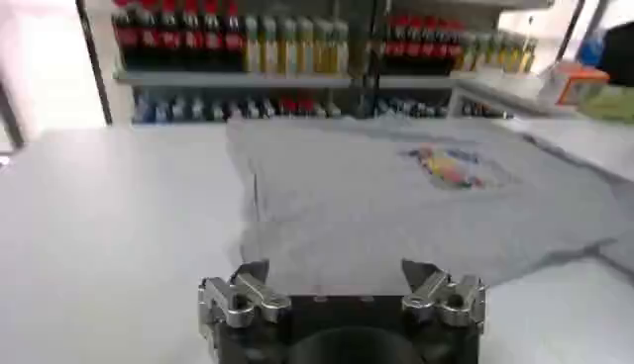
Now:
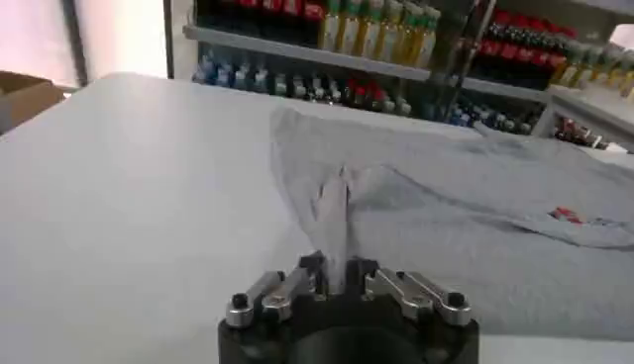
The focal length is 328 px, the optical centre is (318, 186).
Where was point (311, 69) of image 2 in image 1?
[245, 94]
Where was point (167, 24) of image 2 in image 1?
[97, 76]
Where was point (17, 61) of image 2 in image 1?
out of view
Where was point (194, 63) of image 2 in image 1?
[131, 107]
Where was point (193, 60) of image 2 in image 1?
[129, 104]
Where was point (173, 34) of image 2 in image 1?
[105, 83]
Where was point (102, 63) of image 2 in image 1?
[35, 124]
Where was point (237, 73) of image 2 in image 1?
[174, 109]
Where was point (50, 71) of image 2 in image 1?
out of view
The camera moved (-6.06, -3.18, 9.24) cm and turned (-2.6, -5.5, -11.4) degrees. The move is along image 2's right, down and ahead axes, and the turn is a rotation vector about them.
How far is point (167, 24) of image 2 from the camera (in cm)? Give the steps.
Match in image 1: (97, 76)
Lens distortion: small
Without the rotation = (97, 76) rotated by (2.6, 5.5, 11.4) degrees = (162, 28)
Parallax in x = 162 - 167 = -5 px, too small to triangulate
Estimated depth ≈ 101.3 cm
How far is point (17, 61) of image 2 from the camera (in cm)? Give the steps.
Match in image 1: out of view, so can't triangulate
Estimated depth ≈ 170.5 cm
